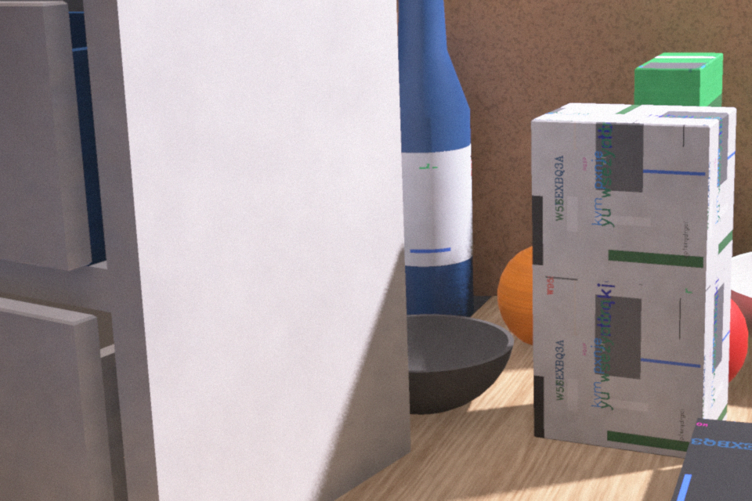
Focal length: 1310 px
### What's the camera's distance to the spot at (283,445)? A rough figure will do.
570 mm

### Camera-to-box at pixel (631,272) range? A rough figure will do.
628 mm

### The spot at (39,454) and the box at pixel (631,272): distance? A rough figure will do.
287 mm

### Taking the spot at (696,207) as the reference, how far behind it is the spot at (491,188) in depth? A rough figure will do.
300 mm

### Please compute the straight-line distance between the spot at (555,306) and the spot at (703,85). A rough figure will do.
196 mm

### The spot at (703,85) is how far from the camera? A rough figure will do.
763 mm

### Tell me the distance between the camera and the spot at (39,454). A rough figure will do.
524 mm

### how far the spot at (491,188) from the spot at (696,207)
A rough figure will do.
308 mm

